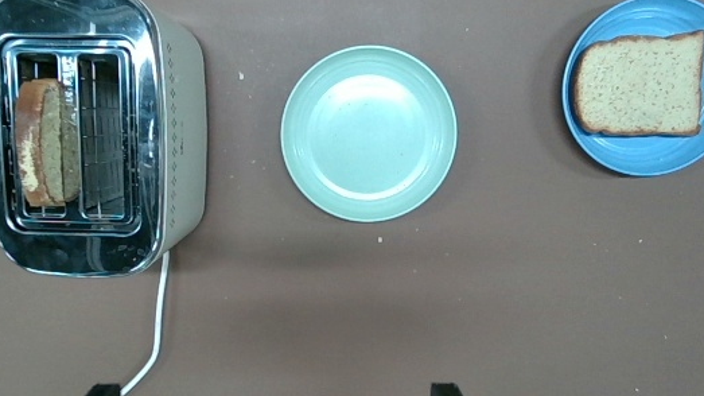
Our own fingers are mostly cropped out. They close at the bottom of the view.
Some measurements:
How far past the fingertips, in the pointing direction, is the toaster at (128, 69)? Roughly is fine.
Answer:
0.28m.
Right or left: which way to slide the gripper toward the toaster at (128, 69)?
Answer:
Left.
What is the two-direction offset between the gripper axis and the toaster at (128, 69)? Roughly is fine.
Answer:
Left: 0.14m and up: 0.14m.
